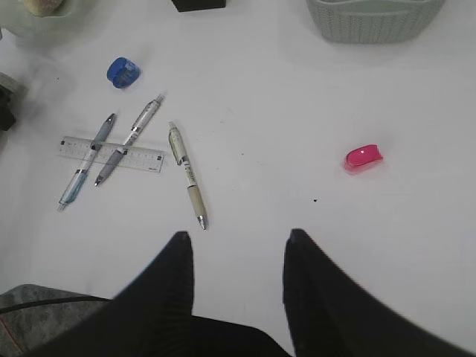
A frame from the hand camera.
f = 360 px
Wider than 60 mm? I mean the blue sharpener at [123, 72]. Nope.
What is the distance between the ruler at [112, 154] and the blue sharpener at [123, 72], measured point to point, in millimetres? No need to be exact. 110 mm.
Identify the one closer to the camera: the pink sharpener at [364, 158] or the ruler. The pink sharpener.
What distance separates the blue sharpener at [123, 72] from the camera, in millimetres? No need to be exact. 490 mm.
